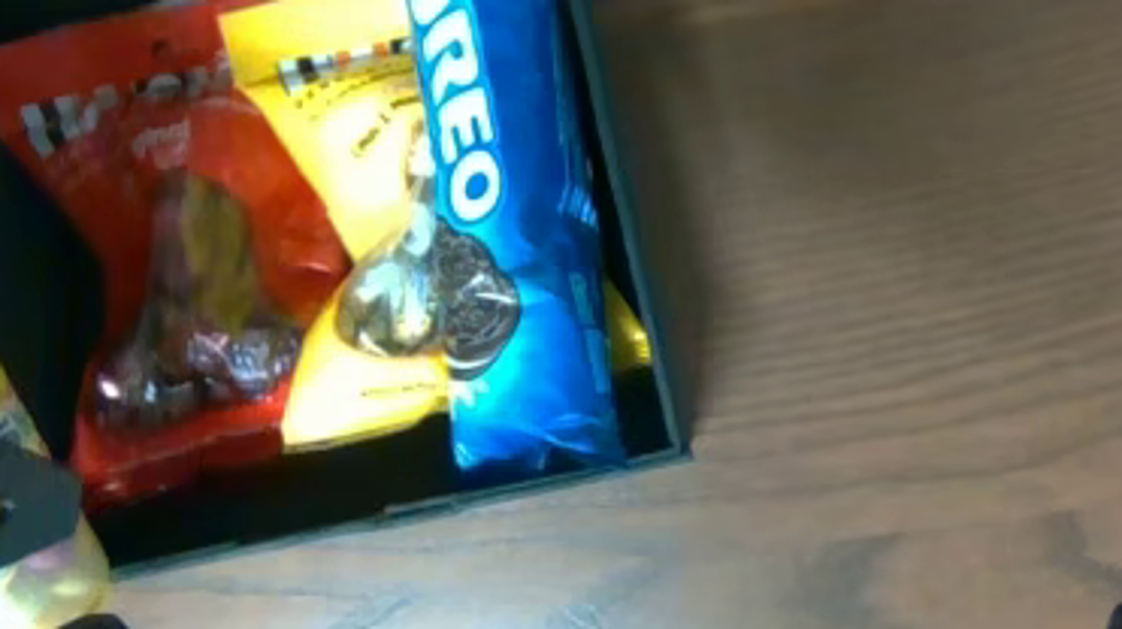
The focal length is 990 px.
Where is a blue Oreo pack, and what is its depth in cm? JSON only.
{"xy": [518, 261], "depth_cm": 24.7}
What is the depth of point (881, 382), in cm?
32.0
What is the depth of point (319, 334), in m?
0.289
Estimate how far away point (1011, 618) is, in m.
0.308
